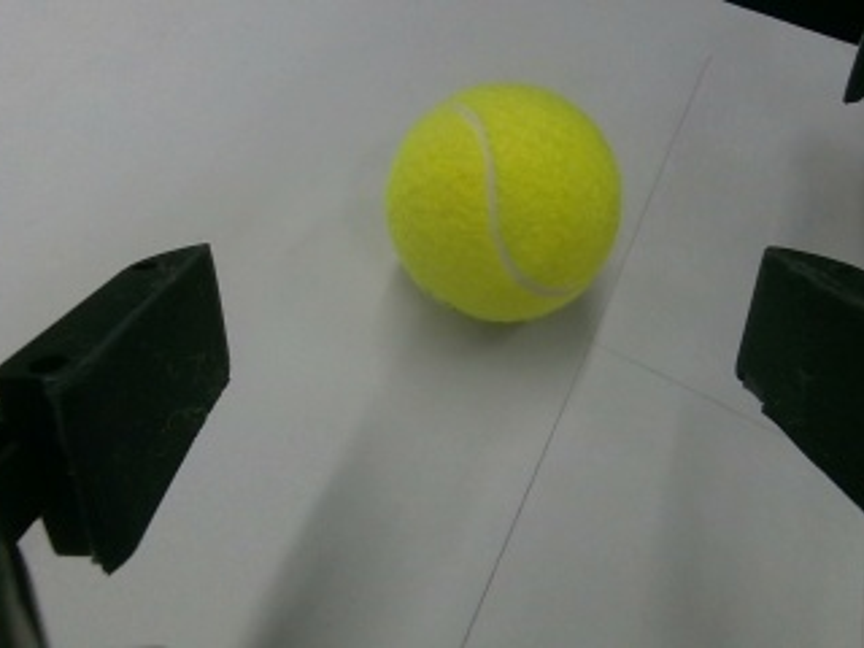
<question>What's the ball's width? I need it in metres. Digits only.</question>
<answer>0.062</answer>
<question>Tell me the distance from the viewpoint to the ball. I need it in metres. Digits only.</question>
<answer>0.140</answer>
